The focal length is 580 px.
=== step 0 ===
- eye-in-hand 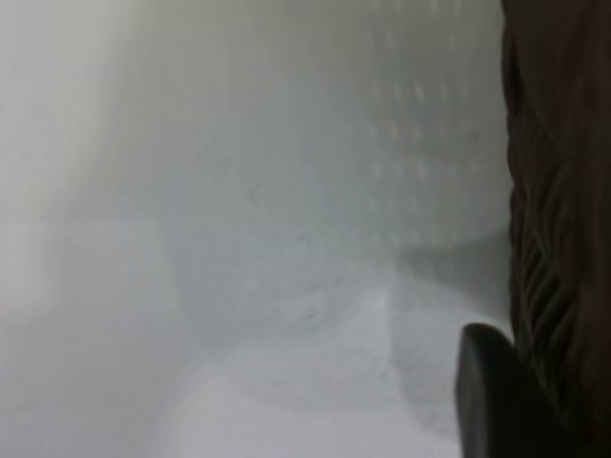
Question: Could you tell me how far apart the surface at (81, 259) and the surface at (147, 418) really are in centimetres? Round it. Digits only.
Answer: 6

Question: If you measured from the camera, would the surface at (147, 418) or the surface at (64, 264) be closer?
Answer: surface at (64, 264)

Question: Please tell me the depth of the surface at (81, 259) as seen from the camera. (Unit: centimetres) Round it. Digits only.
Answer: 17

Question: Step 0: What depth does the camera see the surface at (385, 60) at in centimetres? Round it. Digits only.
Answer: 15

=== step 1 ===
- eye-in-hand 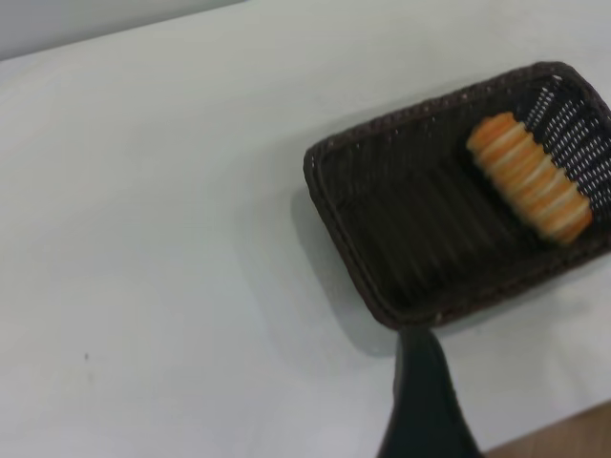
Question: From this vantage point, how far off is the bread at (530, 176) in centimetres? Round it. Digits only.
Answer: 57

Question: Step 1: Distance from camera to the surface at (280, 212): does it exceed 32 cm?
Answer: yes

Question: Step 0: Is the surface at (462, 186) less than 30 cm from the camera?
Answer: yes

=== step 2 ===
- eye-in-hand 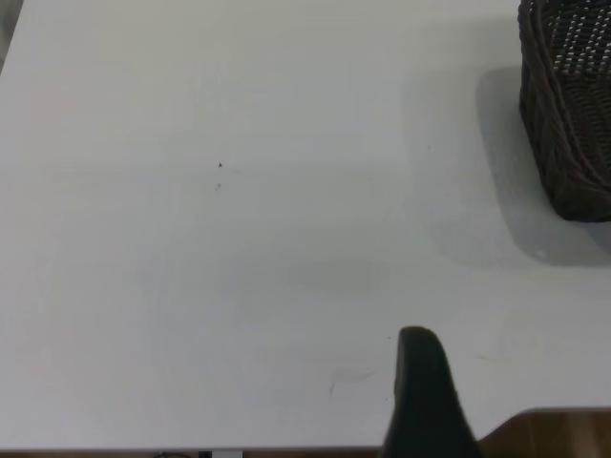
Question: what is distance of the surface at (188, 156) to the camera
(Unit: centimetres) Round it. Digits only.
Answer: 51

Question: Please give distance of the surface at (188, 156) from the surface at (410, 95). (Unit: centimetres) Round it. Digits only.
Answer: 21

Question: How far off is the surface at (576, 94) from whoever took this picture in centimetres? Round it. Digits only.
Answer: 52

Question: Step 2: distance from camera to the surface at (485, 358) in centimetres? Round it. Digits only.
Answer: 42

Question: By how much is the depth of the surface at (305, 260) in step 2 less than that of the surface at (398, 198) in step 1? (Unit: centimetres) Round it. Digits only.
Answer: 15

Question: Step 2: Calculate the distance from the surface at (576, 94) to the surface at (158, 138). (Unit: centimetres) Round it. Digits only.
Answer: 37

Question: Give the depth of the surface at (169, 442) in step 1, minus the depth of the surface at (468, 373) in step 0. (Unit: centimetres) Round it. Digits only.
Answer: 40

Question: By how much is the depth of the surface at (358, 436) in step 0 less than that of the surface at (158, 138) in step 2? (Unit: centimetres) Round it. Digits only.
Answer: 30

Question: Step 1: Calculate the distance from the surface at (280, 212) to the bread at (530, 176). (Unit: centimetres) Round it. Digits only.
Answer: 25

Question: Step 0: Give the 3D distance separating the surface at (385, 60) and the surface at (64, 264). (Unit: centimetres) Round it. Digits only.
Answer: 11

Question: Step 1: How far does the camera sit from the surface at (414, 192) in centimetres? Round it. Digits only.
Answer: 62

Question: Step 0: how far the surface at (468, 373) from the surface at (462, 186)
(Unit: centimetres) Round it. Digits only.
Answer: 7

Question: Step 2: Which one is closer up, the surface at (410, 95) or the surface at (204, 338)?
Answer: surface at (204, 338)

